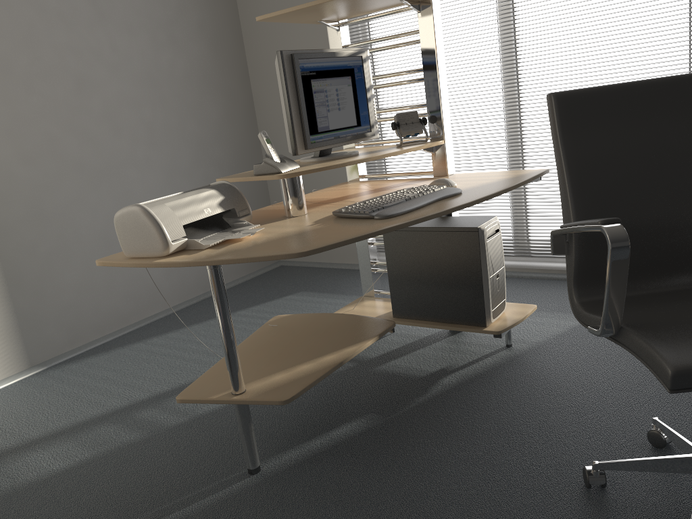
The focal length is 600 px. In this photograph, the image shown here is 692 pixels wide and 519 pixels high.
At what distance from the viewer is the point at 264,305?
360 centimetres

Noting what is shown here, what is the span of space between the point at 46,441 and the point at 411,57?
2.84 metres

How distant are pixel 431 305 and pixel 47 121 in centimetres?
216

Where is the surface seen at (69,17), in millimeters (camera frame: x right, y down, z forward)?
(-1450, -1265, 3139)

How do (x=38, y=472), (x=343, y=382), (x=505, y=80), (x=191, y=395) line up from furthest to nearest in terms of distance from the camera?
(x=505, y=80) → (x=343, y=382) → (x=38, y=472) → (x=191, y=395)

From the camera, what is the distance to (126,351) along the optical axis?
125 inches

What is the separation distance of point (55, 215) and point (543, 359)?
2.49 meters

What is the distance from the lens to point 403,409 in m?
2.18

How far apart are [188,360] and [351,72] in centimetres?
156

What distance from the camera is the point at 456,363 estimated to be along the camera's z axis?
2.49 metres

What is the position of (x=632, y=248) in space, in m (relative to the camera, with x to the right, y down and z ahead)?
(0.74, -0.03, 1.55)

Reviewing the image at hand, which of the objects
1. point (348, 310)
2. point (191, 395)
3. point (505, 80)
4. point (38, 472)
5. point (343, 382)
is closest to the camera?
point (191, 395)

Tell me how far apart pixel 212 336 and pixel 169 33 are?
6.16 ft

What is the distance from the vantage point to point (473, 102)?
3.43 m

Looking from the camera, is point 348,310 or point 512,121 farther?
point 512,121

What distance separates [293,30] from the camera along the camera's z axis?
12.8 feet

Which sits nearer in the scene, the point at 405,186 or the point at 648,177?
the point at 648,177

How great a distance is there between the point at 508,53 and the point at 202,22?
194 centimetres

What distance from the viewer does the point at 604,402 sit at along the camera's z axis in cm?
204

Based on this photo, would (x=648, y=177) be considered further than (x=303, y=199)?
No

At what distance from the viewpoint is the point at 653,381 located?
83.7 inches

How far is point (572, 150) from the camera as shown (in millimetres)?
1555

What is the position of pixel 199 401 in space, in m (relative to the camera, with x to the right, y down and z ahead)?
(-0.45, 0.44, 1.84)
